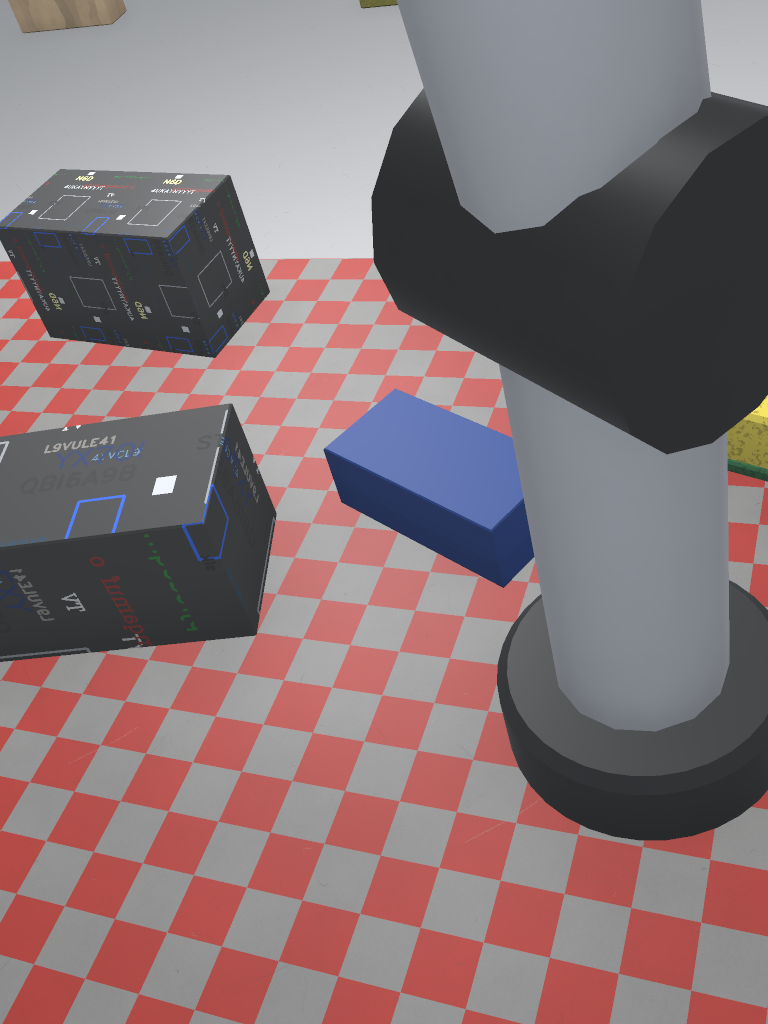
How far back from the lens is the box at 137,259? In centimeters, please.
57.4 centimetres

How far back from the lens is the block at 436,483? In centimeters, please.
44.6 centimetres

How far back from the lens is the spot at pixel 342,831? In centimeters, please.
38.2 centimetres

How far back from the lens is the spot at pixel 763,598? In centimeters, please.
41.3 centimetres

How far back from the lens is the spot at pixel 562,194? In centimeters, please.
21.6 centimetres

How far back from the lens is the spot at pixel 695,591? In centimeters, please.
30.5 centimetres

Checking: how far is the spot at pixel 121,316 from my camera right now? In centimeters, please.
61.3 centimetres

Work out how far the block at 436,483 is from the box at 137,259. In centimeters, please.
22.8 centimetres

